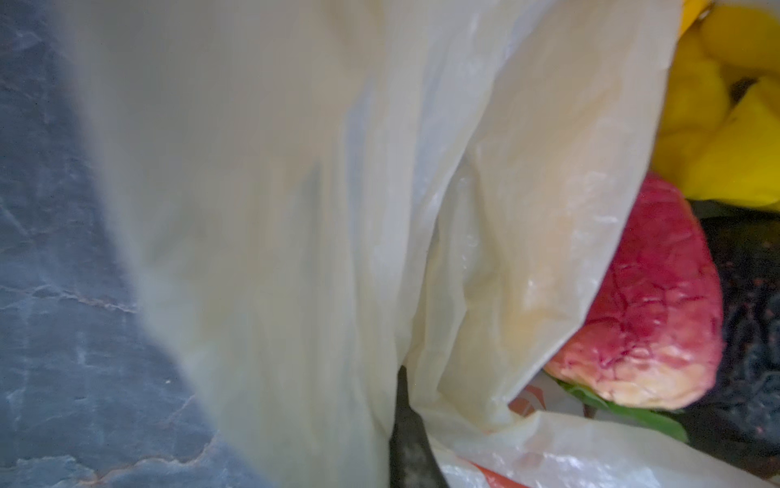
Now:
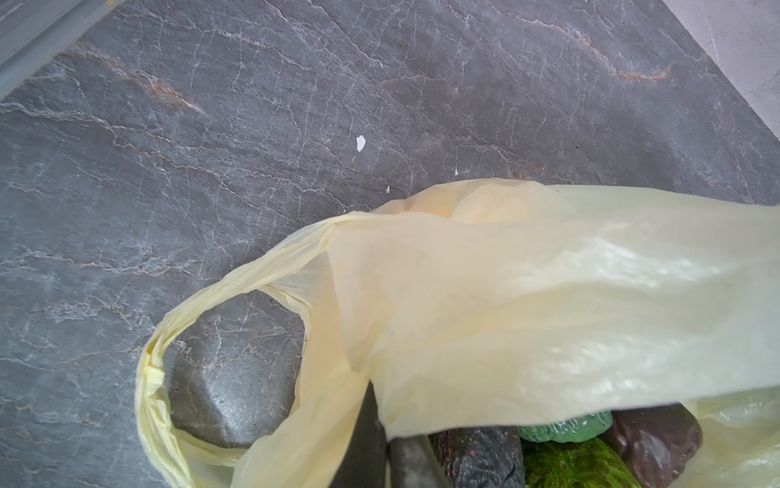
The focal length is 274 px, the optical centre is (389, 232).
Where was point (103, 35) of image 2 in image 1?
out of view
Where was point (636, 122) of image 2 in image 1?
out of view
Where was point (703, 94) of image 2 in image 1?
out of view
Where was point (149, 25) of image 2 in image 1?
out of view
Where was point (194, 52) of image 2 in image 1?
out of view
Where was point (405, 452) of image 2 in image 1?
on the gripper
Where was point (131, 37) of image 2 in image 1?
out of view
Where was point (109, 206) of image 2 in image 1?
out of view
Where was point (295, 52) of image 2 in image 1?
out of view
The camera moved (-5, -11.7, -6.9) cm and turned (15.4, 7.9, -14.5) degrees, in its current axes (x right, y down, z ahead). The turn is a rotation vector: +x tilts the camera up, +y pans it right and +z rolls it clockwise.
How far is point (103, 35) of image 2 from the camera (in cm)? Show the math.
Same point in image 1: out of view, so can't triangulate
Depth by eye ~ 15.1 cm
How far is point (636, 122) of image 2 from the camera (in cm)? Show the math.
Same point in image 1: out of view, so can't triangulate
Depth by eye ~ 25.3 cm
